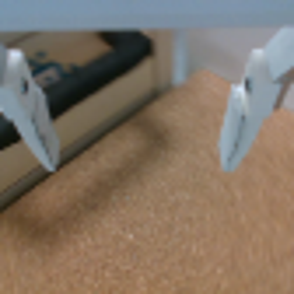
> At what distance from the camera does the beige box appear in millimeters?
Roughly 460 millimetres
